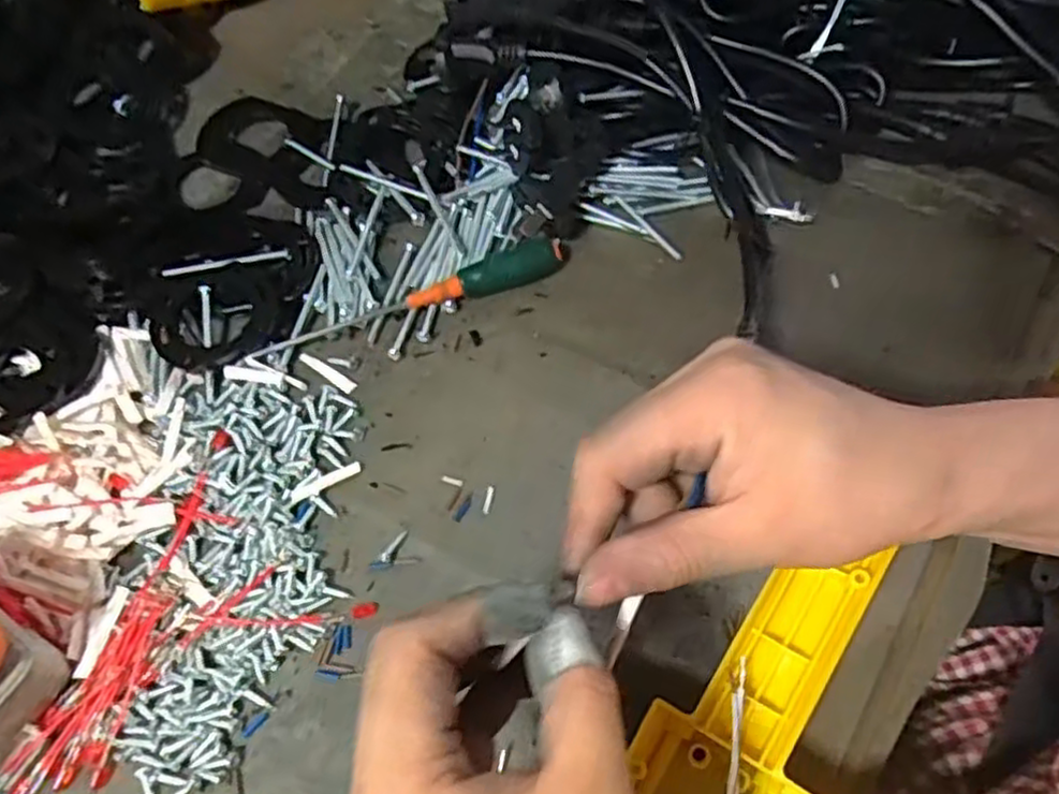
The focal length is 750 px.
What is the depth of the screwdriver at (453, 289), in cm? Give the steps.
Edge pixels: (255, 353), (568, 248)
Actual size parallel to the image plane ≈ 15.8 cm
Size in pixels = √((568 - 255)² + (353 - 248)²) = 330 px
Depth = focal length × actual size / size in pixels = 750 × 15.8 / 330 = 35.9 cm
